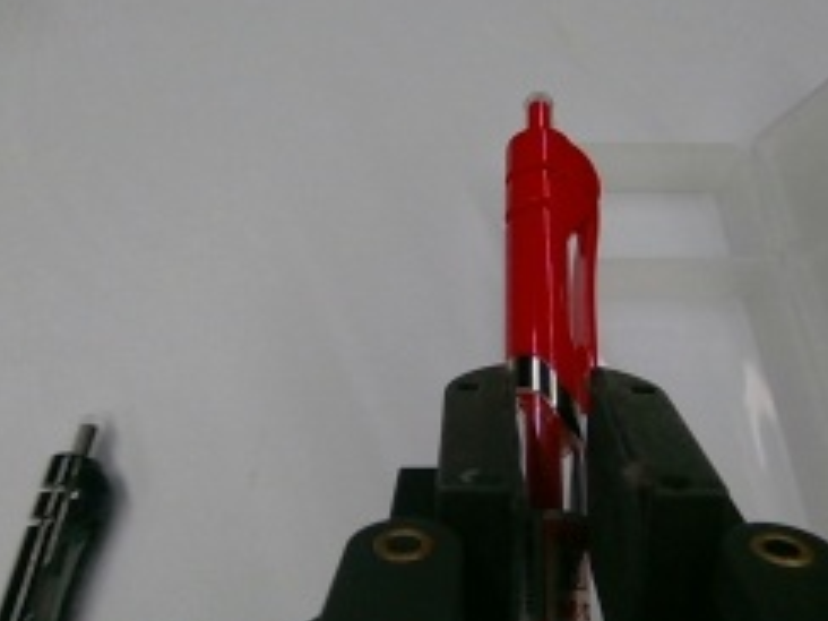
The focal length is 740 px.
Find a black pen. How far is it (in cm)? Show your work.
Pixel: (69, 517)
Opposite edges: (5, 597), (62, 618)
Size in the image = sqrt((62 - 5)^2 + (618 - 597)^2) = 61 px
Physical size: about 1.3 cm
Distance from the camera = focal length * physical size / size in the image = 740 * 1.3 / 61 = 15.8 cm
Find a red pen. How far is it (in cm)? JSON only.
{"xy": [551, 181], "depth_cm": 10.4}
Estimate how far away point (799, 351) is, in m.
0.21
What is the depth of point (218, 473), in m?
0.18
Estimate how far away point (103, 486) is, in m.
0.17
